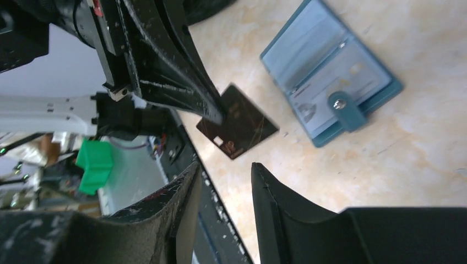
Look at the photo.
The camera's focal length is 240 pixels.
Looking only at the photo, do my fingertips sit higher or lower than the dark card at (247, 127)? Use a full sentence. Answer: The fingertips are lower in the photo.
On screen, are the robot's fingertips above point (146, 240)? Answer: Yes.
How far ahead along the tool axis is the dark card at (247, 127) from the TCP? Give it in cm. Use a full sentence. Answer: Moving straight along its axis, the tool tip reaches the level of the dark card at (247, 127) after 6.1 cm.
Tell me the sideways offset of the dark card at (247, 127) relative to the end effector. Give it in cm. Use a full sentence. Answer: Laterally, the dark card at (247, 127) lies away from the gripper tips by 1.6 cm right.
